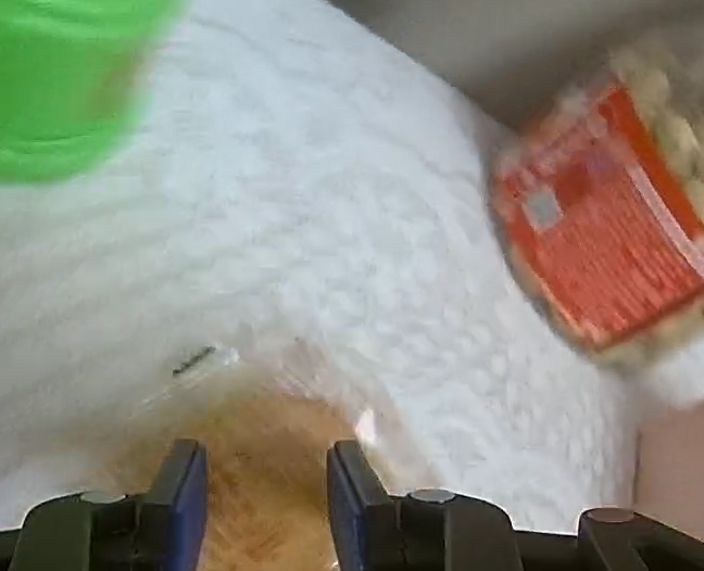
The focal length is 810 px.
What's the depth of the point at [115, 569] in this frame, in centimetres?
It's 9.2 centimetres away.
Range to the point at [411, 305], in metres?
It's roughly 0.265 metres from the lens.
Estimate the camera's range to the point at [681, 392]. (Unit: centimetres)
Maybe 35.9 centimetres.
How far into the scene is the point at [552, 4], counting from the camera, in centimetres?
31.8 centimetres, roughly.
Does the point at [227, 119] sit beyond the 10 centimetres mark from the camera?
Yes.
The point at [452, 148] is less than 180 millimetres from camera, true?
No.
